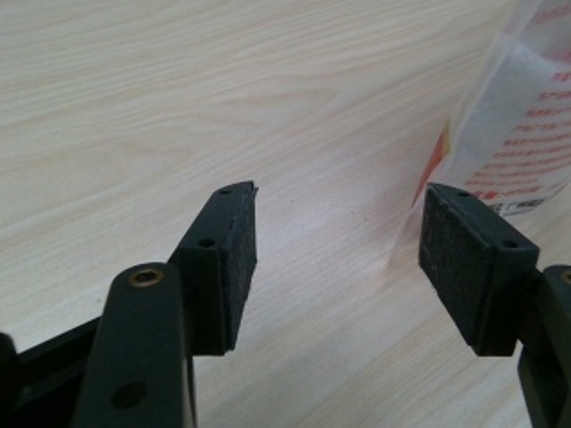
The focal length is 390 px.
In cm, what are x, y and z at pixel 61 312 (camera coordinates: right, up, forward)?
(-8.1, -3.6, 14.5)

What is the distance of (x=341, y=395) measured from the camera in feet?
0.44

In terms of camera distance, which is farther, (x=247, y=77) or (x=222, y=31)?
(x=222, y=31)

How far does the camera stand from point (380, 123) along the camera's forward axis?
0.711ft

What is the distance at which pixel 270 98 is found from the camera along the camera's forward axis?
8.72 inches

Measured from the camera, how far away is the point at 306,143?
0.20 metres

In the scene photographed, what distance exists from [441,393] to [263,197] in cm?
10.9

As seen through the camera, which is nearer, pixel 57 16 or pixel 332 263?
pixel 332 263

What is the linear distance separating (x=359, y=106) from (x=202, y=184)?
0.340 ft

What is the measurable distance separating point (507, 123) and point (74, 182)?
0.570ft

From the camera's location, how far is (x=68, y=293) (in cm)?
15.0

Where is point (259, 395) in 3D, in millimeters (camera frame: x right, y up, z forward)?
(-9, -62, 133)

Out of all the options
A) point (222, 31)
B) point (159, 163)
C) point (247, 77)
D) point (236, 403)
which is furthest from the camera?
point (222, 31)

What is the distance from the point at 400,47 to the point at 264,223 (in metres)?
0.17

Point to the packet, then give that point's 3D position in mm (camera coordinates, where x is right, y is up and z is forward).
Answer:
(543, 107), at (71, 29, 101)

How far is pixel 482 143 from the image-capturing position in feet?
0.37

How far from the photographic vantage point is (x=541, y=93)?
0.10 m

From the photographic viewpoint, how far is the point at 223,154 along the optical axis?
19.5 centimetres
